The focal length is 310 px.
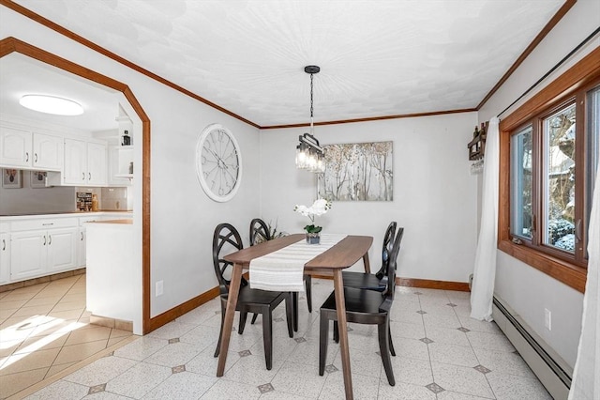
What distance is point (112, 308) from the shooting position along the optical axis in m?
2.86

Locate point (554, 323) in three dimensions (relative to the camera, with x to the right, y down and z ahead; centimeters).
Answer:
(158, 77, 190)

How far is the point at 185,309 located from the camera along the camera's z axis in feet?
10.5

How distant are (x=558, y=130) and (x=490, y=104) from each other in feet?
4.30

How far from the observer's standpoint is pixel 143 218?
2.65 metres

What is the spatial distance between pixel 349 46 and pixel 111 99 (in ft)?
9.74

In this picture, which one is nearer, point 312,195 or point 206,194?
point 206,194

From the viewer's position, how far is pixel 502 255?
115 inches

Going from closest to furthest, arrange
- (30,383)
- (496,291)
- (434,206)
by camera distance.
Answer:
1. (30,383)
2. (496,291)
3. (434,206)

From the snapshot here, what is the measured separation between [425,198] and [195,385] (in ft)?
11.1

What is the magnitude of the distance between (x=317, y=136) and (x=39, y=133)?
4.03 metres

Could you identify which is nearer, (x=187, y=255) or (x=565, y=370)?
(x=565, y=370)

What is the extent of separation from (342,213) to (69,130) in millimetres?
4483

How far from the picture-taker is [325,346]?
6.70 feet

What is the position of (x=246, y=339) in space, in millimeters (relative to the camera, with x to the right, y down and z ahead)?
(-466, 1202, 2639)

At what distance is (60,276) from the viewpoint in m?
4.57

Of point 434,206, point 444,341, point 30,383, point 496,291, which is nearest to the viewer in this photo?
point 30,383

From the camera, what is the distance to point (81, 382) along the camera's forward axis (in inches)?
79.6

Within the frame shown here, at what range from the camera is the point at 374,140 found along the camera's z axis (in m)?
4.29

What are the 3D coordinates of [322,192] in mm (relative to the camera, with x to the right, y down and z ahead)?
(325, -118, 4512)

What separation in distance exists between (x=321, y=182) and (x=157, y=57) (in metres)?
2.67

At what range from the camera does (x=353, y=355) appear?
2373 millimetres
